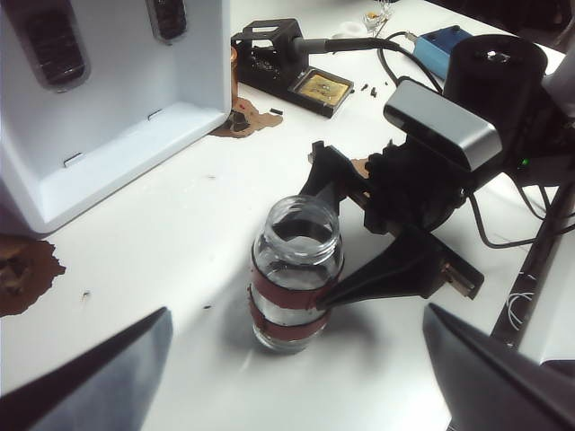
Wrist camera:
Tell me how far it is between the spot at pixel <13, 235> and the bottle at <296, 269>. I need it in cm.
approx. 28.2 cm
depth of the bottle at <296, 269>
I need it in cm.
approx. 24.0 cm
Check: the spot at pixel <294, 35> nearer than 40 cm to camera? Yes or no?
no
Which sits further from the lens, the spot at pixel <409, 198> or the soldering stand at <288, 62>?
the soldering stand at <288, 62>
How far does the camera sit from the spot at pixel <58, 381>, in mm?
approx. 70 mm
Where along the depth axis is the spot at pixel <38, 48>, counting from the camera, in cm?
approx. 28.0 cm
